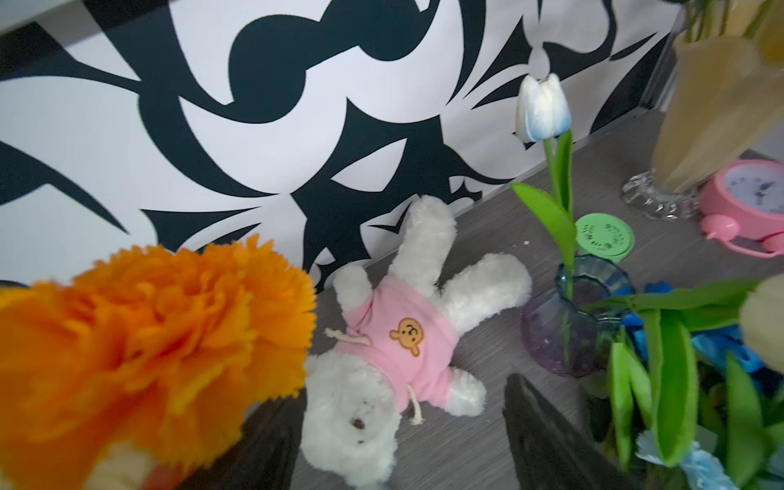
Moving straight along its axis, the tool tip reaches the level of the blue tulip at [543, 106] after 0.15 metres.
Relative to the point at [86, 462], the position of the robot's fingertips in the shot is higher.
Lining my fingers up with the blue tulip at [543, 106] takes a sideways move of 0.10 metres right.
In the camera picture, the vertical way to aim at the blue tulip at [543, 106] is up.
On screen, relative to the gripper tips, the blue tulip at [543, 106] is higher.
